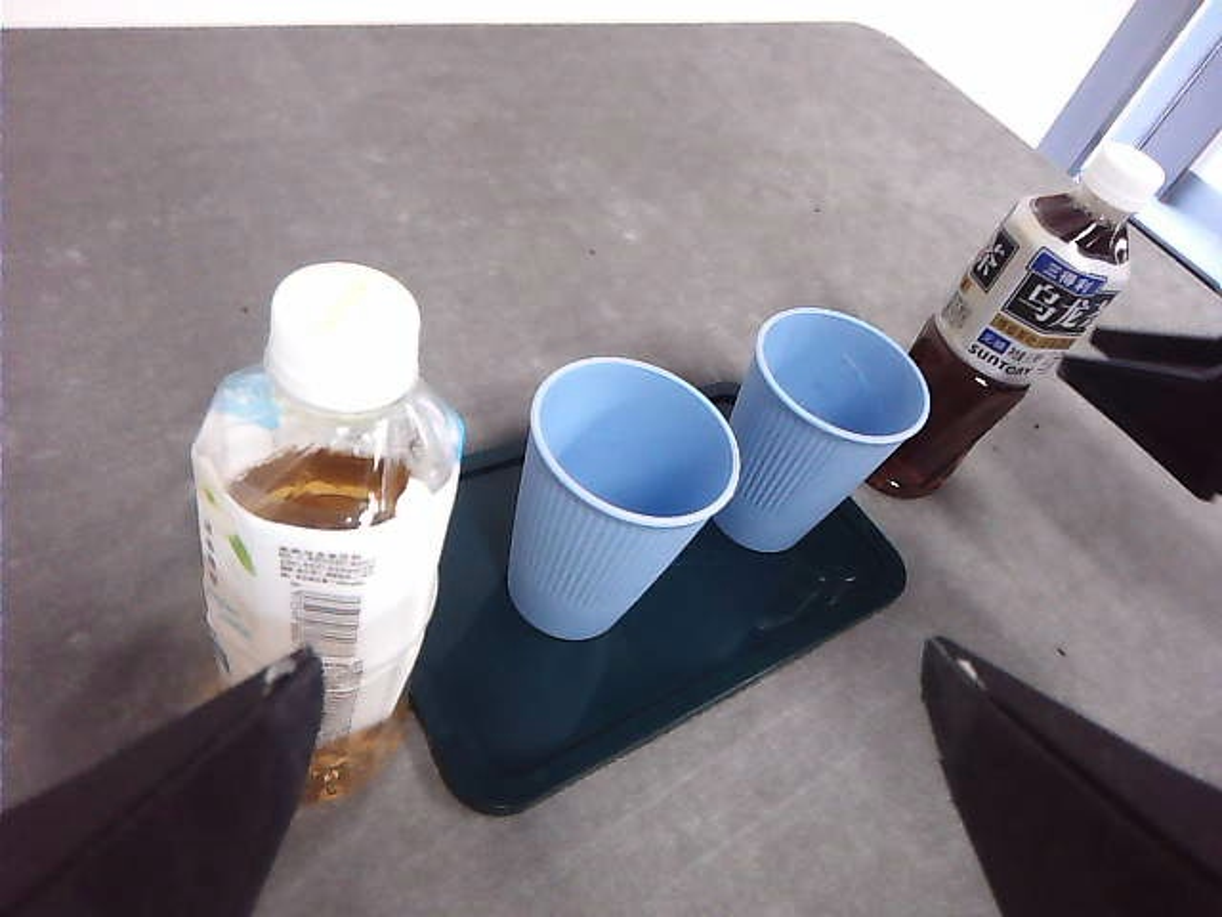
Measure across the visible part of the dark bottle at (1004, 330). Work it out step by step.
True span: about 21.5 cm
Edge pixels: (882, 494), (1139, 152)
Apparent span = sqrt((1139 - 882)^2 + (494 - 152)^2) = 428 px
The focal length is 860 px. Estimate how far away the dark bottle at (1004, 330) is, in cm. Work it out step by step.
Distance from the camera = focal length * true span / apparent span = 860 * 21.5 / 428 = 43.2 cm
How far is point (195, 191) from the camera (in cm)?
50.0
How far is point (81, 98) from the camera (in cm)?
52.3
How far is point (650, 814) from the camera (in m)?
0.349
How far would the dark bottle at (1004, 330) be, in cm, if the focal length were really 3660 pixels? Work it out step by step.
Distance from the camera = focal length * true span / apparent span = 3660 * 21.5 / 428 = 183.9 cm
